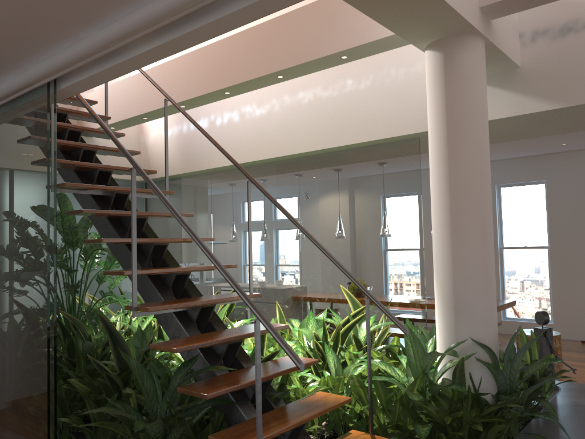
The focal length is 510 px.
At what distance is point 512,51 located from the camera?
10.4 feet

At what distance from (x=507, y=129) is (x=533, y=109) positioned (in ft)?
1.56

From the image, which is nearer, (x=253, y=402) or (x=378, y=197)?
(x=253, y=402)

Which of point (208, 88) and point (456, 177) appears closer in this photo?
point (456, 177)

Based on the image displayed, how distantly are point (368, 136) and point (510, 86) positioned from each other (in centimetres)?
110

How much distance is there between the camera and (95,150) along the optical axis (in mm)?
3489

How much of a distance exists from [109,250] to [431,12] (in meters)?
2.82

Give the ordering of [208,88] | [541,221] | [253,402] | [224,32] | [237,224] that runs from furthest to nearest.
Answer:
[541,221], [237,224], [208,88], [253,402], [224,32]

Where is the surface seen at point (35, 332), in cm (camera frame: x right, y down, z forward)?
(-128, 57, 253)

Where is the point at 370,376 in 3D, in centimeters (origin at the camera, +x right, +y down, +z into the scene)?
(38, 77, 248)

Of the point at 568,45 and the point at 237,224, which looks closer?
the point at 568,45

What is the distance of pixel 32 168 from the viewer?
8.50ft

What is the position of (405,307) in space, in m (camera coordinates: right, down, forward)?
(0.88, 0.69, 3.95)

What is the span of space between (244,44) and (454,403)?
2.86m

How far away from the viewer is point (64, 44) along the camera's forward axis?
2190 mm

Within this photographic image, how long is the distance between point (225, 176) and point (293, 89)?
1247 mm

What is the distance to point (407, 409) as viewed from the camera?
8.37 ft

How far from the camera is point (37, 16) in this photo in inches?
75.5

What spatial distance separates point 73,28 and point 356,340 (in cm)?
246

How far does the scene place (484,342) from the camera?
267cm

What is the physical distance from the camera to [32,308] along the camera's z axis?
255 cm

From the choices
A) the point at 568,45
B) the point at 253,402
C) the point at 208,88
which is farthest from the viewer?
the point at 208,88

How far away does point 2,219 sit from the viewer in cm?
281
